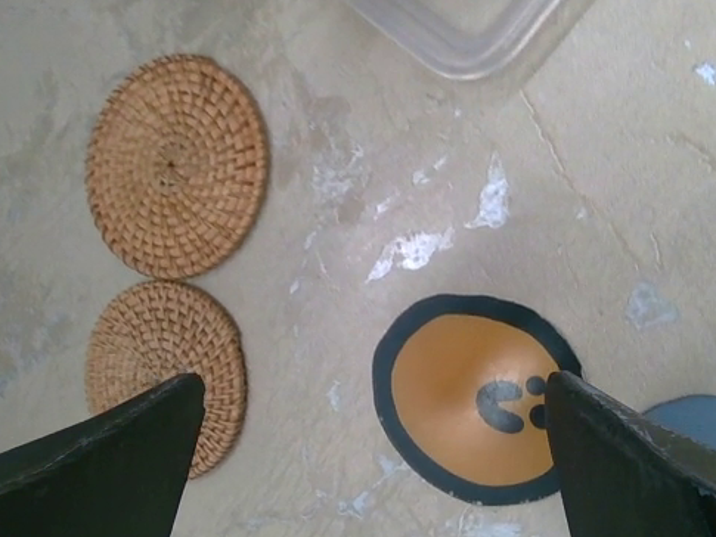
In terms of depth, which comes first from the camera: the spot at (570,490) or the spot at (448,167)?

The spot at (570,490).

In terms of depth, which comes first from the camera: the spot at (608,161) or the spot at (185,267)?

The spot at (608,161).

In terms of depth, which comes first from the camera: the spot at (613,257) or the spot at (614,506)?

The spot at (614,506).

